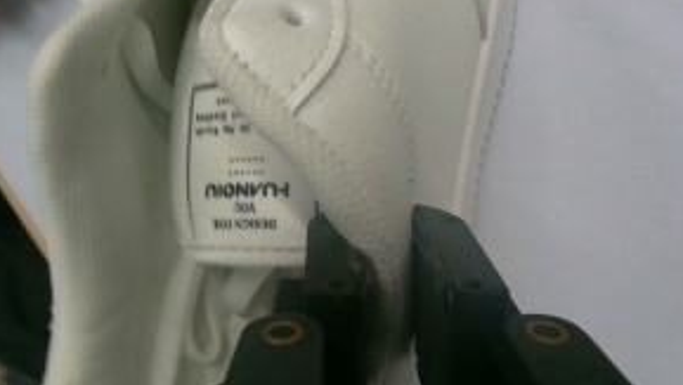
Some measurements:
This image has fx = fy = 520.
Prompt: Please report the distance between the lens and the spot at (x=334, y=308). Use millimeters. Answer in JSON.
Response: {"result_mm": 77}

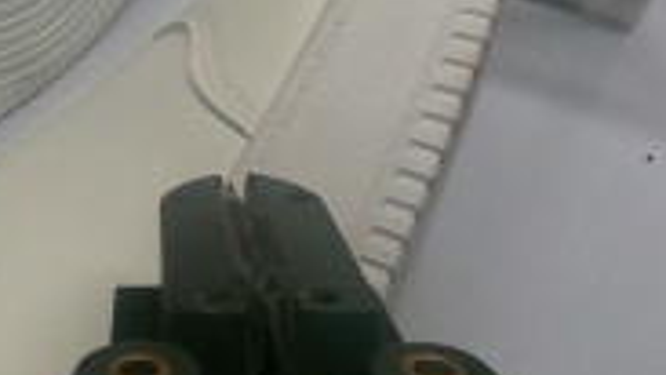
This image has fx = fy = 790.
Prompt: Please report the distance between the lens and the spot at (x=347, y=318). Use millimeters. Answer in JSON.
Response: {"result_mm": 79}

